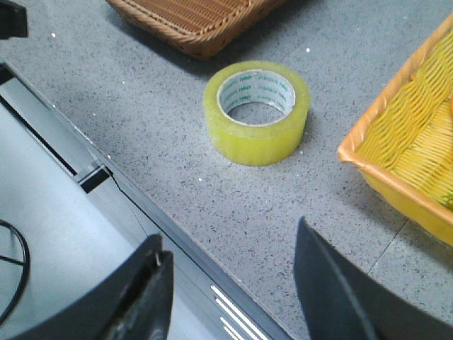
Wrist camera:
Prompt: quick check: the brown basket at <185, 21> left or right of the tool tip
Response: Left

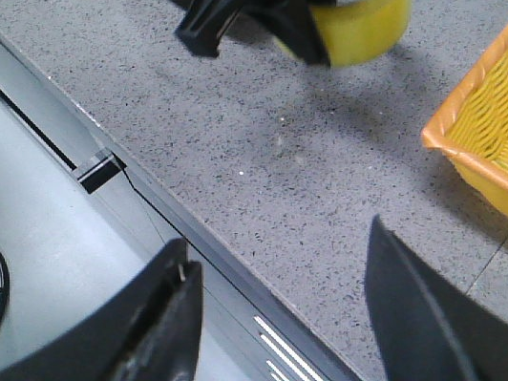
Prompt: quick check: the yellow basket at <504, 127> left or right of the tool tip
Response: Right

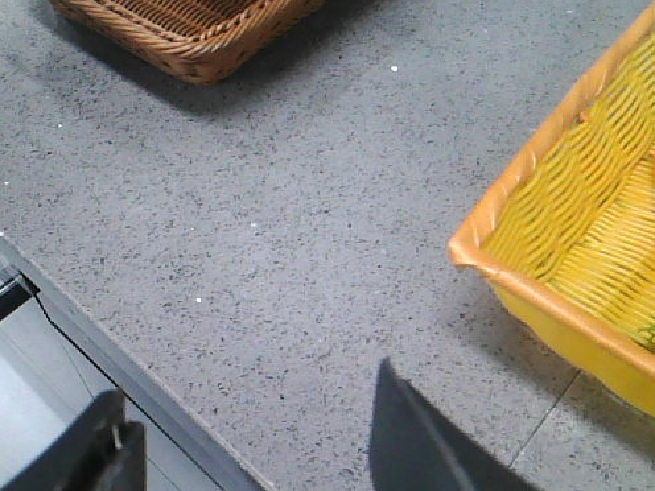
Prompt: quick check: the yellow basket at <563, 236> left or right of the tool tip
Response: Right

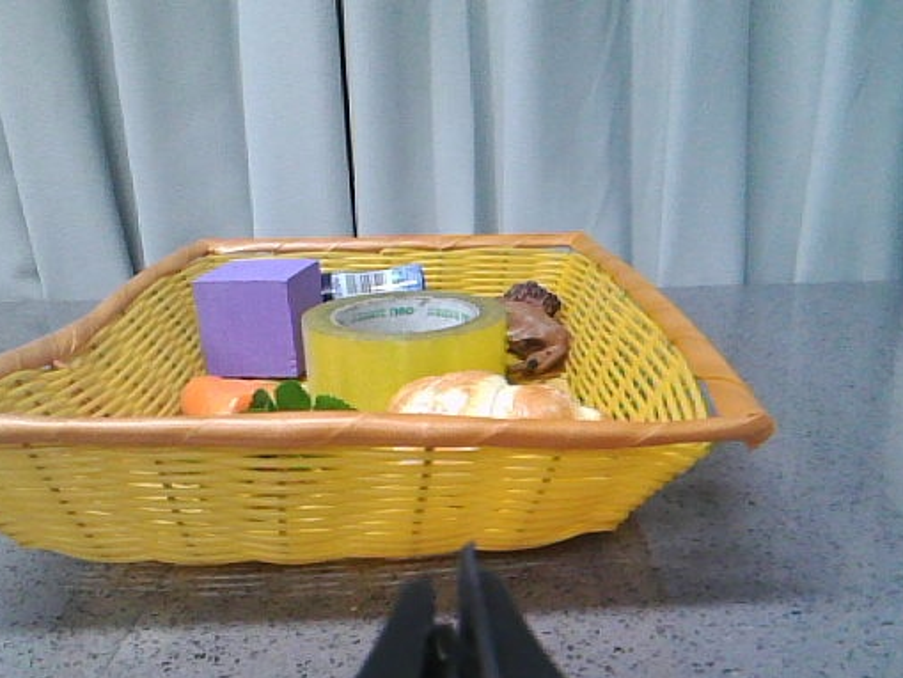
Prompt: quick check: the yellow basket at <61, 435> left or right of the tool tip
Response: Left

